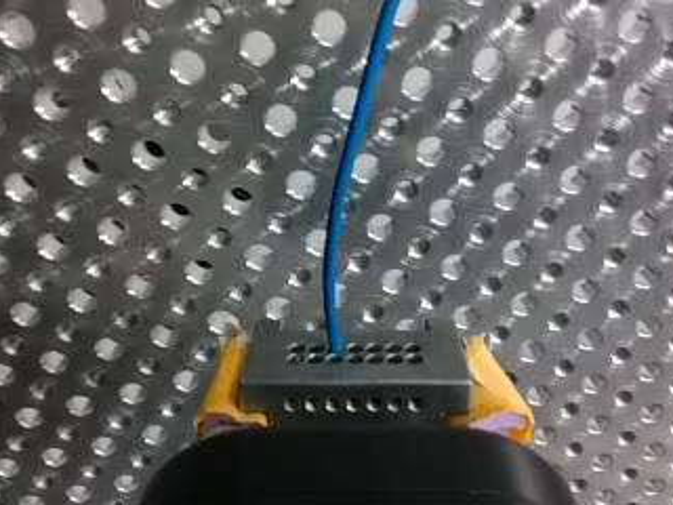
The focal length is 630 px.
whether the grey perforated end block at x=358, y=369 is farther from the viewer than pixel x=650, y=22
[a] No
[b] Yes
a
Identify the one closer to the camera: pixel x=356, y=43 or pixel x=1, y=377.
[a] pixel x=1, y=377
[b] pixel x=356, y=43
b
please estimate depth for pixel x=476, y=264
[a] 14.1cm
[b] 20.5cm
b
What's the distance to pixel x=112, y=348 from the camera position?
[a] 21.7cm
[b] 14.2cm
a
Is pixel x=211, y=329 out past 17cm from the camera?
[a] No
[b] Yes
b
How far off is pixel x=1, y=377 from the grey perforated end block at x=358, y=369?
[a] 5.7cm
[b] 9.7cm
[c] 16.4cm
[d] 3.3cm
c
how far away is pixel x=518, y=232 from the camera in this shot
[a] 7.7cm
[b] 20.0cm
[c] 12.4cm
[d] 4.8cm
b
